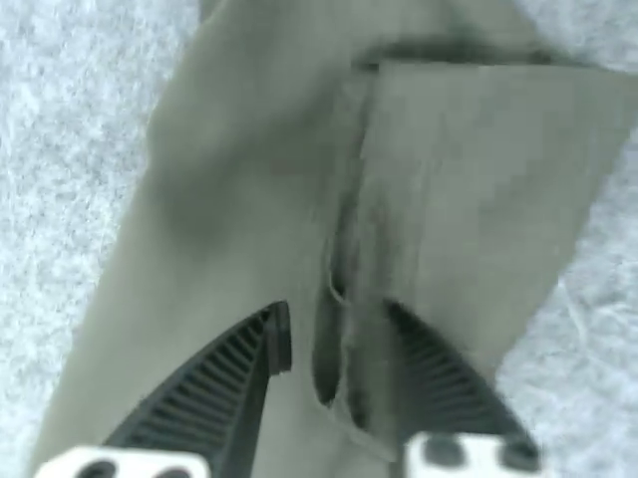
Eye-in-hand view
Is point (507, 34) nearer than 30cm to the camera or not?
Yes
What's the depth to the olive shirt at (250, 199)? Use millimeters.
152mm
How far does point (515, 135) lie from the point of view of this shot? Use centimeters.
13.2cm
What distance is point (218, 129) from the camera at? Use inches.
6.0in
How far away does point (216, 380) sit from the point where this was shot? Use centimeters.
10.0cm
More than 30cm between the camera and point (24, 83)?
No
